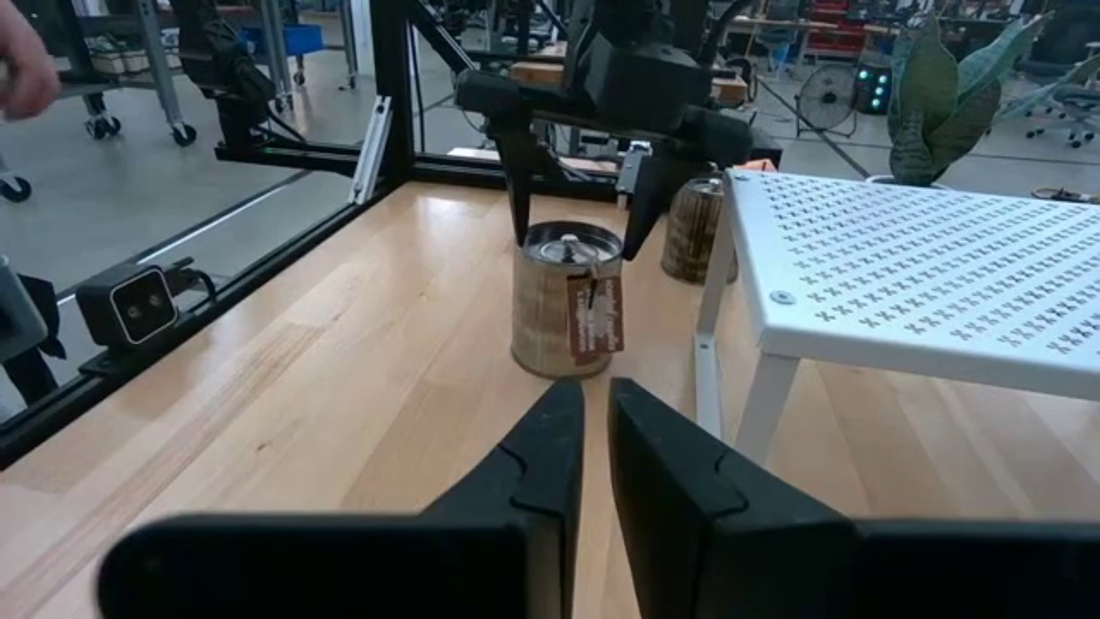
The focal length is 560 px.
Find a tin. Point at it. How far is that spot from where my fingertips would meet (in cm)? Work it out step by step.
Where the fingertips would meet: pixel (602, 402), depth ≈ 10.9 cm
Tin: pixel (561, 306), depth ≈ 37.1 cm
Forward = object depth - fingertip depth = 37.1 - 10.9 = 26.2 cm
Right of the fingertips ≈ -0.2 cm
Down from the fingertips ≈ -1.9 cm
Total distance = sqrt(forward^2 + right^2 + down^2) = sqrt(26.2^2 + (-0.2)^2 + (-1.9)^2) = 26.3 cm
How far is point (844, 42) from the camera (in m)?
3.917
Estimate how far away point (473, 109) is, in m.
0.314
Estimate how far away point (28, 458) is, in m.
0.310
